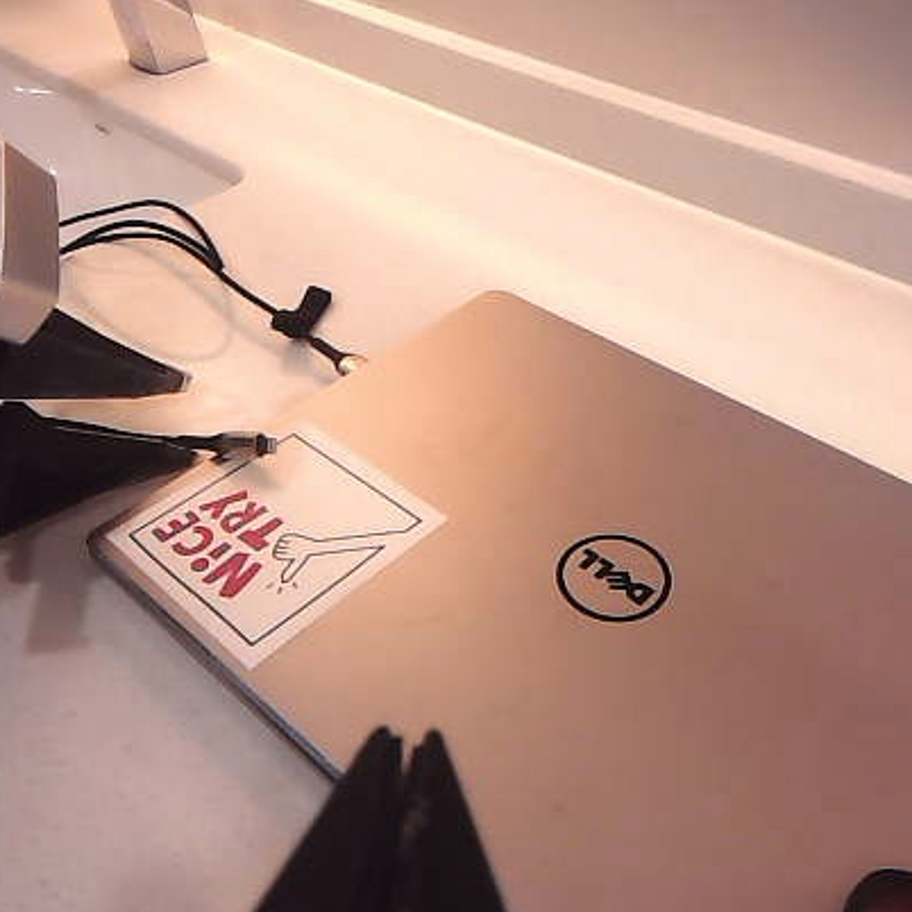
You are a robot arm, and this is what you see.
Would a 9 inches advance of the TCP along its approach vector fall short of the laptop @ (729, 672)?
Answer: No.
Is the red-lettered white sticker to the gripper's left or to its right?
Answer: Left, that's it.
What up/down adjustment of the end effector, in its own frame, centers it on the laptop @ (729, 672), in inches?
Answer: Go 6.8 inches down.
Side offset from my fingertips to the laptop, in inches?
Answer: That's 3.0 inches right.
